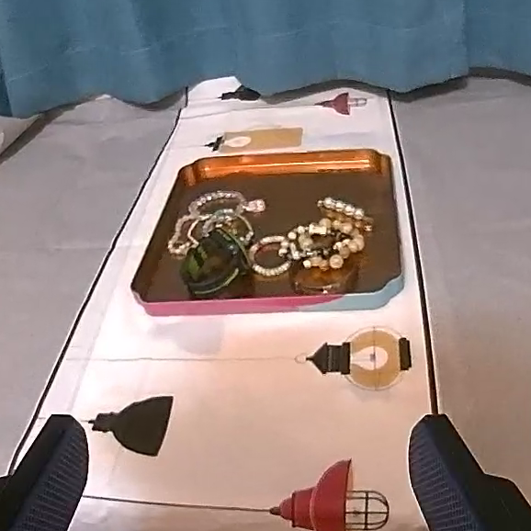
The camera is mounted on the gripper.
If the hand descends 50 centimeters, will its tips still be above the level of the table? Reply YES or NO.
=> NO
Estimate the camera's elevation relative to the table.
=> 34.4 centimeters
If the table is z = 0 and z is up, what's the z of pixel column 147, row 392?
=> 0.0 centimeters
